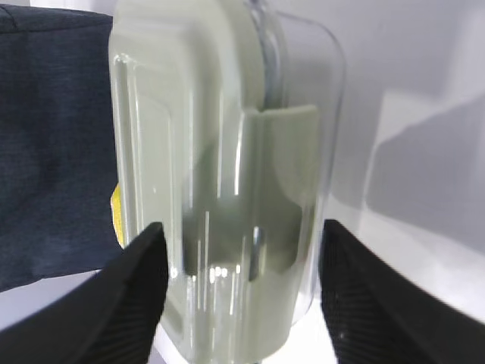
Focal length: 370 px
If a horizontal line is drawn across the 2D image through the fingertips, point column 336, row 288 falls below it.
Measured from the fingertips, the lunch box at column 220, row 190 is 28 mm away.
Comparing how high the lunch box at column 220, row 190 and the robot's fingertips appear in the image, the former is higher.
